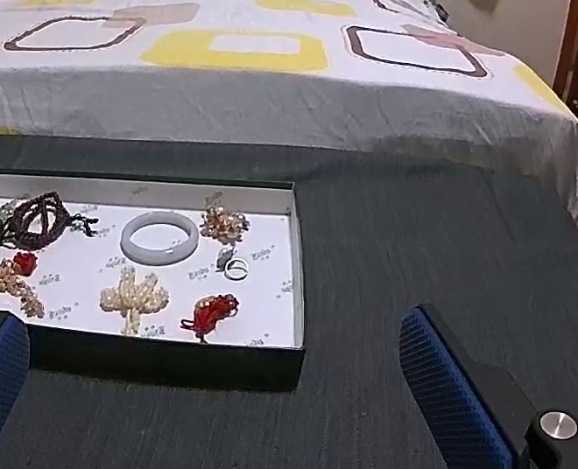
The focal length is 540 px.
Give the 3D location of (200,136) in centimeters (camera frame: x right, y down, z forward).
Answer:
(-11.2, -12.5, 66.8)

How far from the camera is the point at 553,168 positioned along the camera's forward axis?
2.250ft

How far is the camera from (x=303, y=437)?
32.1 cm

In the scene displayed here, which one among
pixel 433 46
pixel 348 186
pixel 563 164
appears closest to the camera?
pixel 348 186

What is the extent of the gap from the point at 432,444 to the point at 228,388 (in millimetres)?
140

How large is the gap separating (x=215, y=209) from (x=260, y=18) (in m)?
0.548

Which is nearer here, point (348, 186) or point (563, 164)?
point (348, 186)

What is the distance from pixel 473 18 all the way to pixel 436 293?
185.9 cm

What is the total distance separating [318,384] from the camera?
14.11 inches

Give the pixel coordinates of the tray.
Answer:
(291, 289)

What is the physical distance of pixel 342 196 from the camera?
573 millimetres

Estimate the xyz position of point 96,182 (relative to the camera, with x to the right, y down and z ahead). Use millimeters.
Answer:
(-185, -49, 495)

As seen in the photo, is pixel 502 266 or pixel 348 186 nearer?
pixel 502 266

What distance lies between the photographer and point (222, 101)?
65.4cm

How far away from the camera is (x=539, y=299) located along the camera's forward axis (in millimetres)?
443

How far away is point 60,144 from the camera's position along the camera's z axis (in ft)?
2.070

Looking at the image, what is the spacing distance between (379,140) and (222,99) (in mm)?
206

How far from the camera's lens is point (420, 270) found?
0.470 m

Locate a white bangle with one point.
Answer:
(159,241)
